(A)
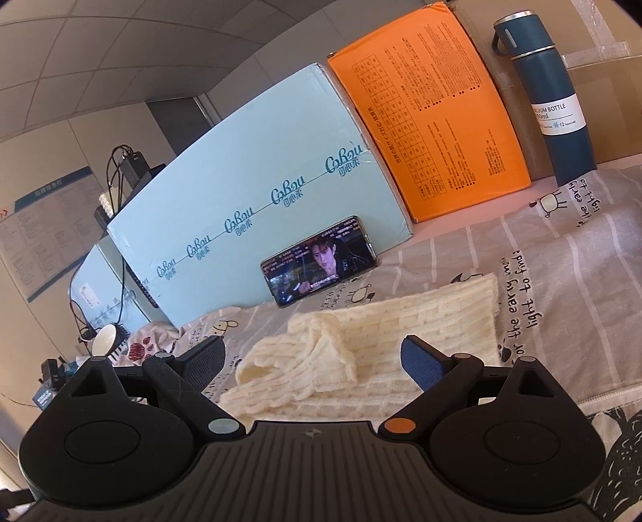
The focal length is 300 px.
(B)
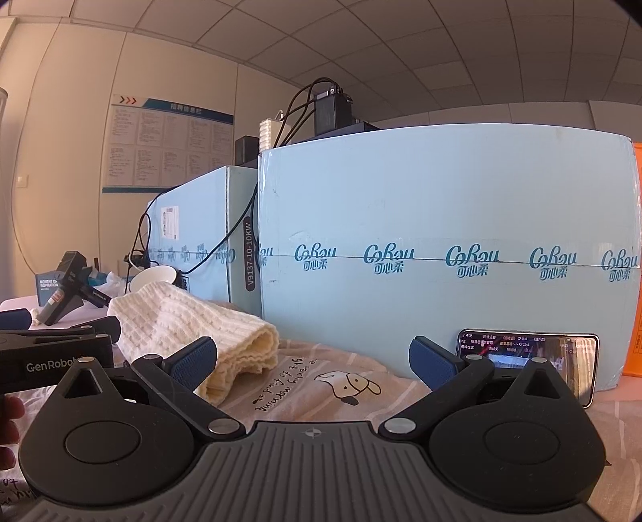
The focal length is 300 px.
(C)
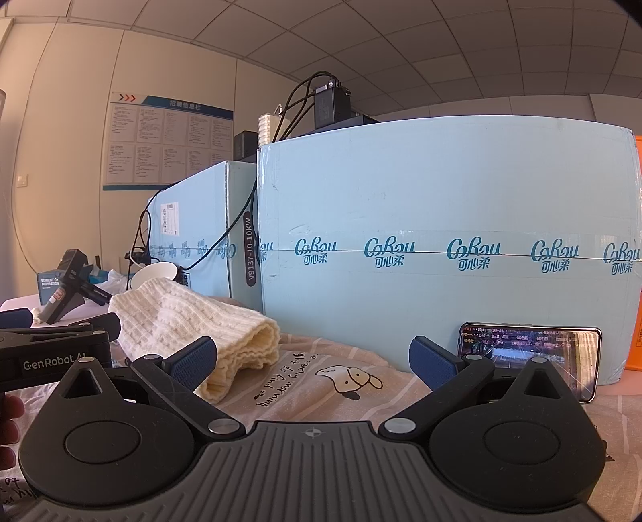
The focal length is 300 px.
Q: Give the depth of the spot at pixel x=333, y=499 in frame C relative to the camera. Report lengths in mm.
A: 35 mm
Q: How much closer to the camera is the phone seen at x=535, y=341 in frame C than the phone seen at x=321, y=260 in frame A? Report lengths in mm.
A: 195 mm
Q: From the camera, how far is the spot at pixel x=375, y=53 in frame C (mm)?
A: 2364 mm
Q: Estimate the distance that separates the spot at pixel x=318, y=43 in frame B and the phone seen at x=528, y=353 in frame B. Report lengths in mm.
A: 2883 mm
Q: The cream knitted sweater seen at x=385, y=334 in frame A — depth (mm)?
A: 227 mm
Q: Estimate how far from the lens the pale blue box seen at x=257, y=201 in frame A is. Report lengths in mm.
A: 415 mm
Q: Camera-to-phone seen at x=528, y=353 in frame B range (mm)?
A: 224 mm
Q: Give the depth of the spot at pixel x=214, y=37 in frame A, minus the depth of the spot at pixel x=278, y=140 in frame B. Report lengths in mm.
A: 1988 mm
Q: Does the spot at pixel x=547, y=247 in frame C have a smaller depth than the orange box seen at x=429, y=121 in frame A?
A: yes
